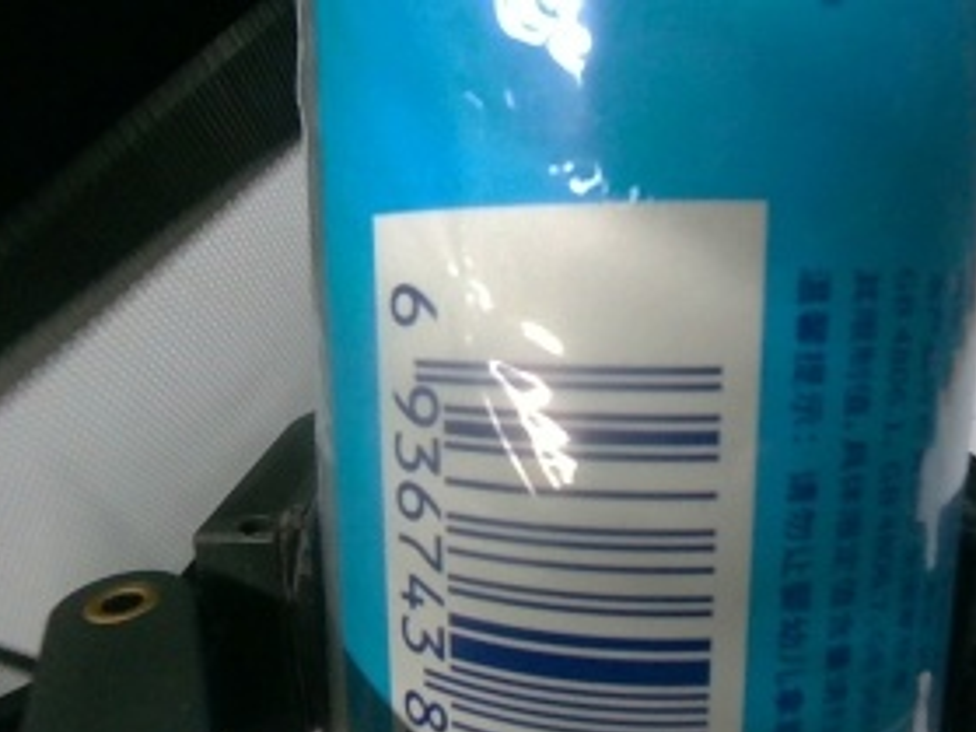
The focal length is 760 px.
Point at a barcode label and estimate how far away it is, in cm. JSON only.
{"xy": [571, 327], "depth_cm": 5.0}
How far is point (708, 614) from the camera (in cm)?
5.3
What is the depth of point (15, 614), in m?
0.348
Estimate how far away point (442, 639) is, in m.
0.057
